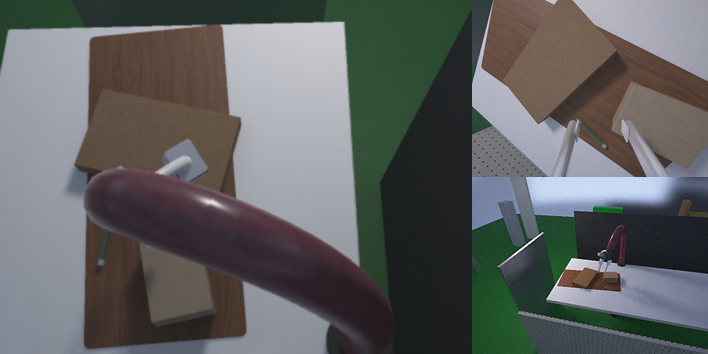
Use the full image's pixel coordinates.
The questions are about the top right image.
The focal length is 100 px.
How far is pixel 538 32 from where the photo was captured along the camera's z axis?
0.630 feet

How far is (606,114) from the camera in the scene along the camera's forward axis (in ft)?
0.702

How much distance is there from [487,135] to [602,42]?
67.1cm

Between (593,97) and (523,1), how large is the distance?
0.262 m

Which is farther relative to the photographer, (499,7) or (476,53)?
(476,53)

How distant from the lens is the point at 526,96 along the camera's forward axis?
226 mm

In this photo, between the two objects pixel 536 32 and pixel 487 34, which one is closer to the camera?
pixel 536 32

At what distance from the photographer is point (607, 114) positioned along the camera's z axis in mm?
214

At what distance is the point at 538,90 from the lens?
0.214m

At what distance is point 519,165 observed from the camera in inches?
17.97

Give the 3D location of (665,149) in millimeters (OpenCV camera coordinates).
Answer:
(111, 90, 147)

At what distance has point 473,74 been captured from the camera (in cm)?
156.1

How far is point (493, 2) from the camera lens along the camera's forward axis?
0.243m

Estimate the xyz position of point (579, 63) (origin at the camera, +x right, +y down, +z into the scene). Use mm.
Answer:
(-19, -45, 181)

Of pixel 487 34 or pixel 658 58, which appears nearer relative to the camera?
pixel 658 58

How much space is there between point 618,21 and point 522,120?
0.339 m

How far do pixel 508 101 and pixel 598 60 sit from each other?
28.7 centimetres

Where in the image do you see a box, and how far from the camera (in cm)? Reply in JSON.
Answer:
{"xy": [558, 60], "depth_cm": 19.0}

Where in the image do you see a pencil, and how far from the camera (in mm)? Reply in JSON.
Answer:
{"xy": [592, 134], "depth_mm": 221}
